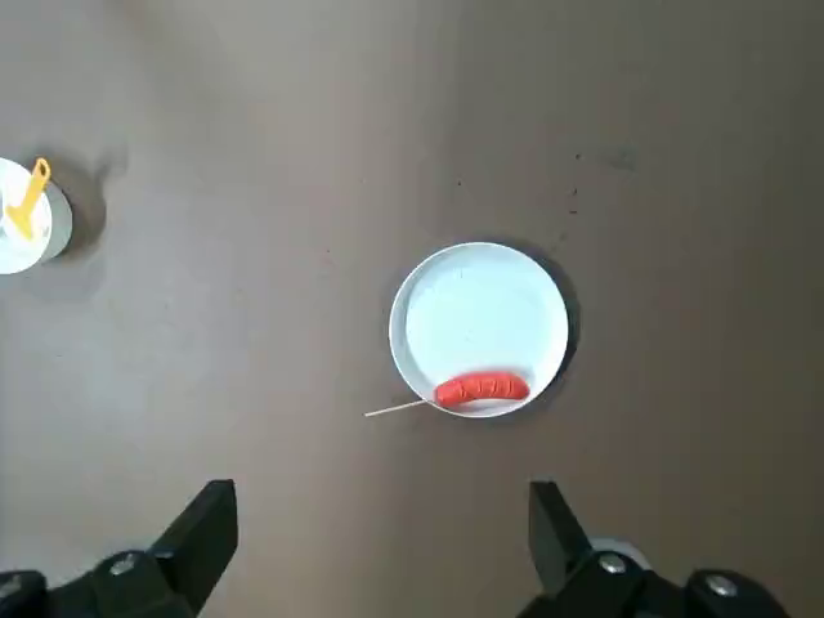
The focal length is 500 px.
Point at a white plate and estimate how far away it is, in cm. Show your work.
Position in the image: (479, 308)
Edge pixels: (389, 329), (568, 329)
Span in pixels = 568 − 389 = 179 px
Real span ≈ 18.5 cm
Distance = focal length × real span / span in pixels = 500 × 18.5 / 179 = 51.7 cm
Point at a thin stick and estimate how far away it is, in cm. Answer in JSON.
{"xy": [419, 402], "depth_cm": 54.3}
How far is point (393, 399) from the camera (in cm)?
55.1
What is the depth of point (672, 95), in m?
0.49
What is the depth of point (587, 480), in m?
0.55
